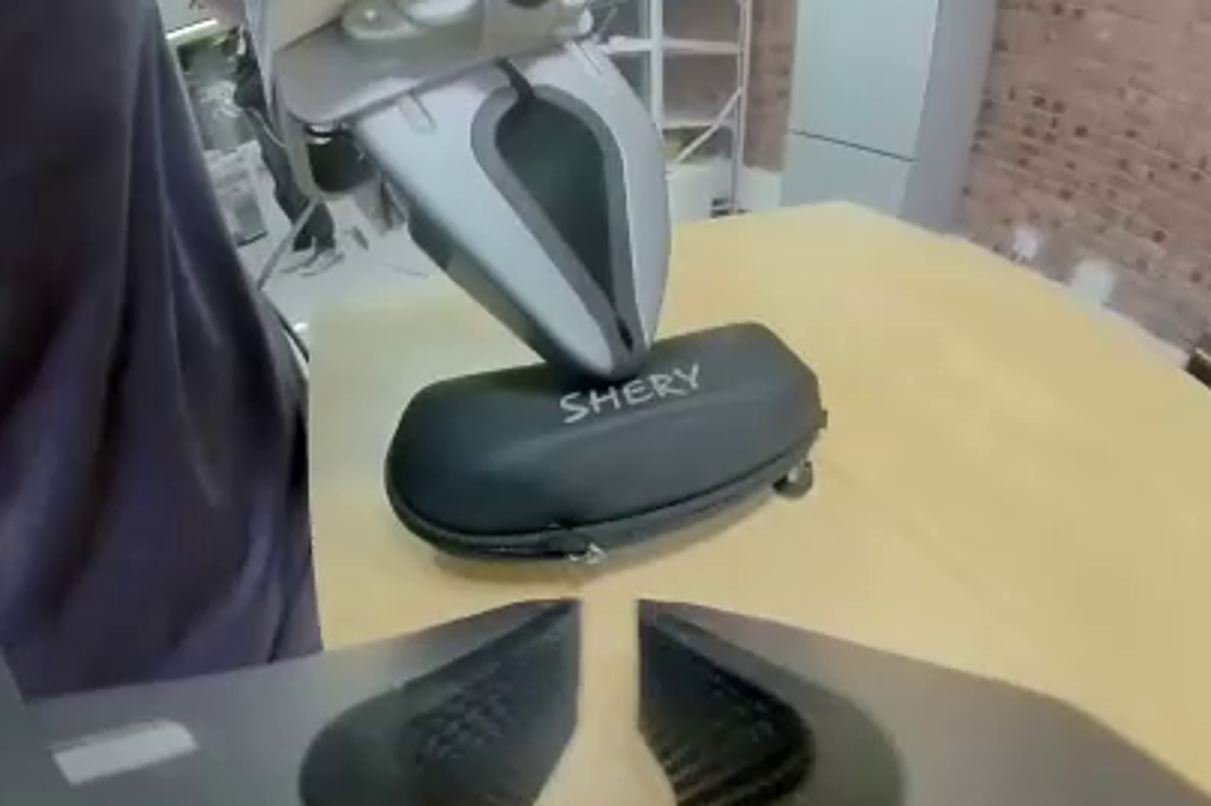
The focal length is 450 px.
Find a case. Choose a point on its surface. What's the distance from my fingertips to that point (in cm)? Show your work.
Where the fingertips would meet: at (579, 583), depth ≈ 10.7 cm
Case: at (520, 459), depth ≈ 12.7 cm
Forward = object depth - fingertip depth = 12.7 - 10.7 = 2.0 cm
Right of the fingertips ≈ -1.8 cm
Down from the fingertips ≈ -2.7 cm
Distance = √(forward² + right² + down²) = √(2.0² + (-1.8)² + (-2.7)²) = 3.8 cm
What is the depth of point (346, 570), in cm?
14.7
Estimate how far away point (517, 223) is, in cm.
12.0
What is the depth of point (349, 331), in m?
0.284
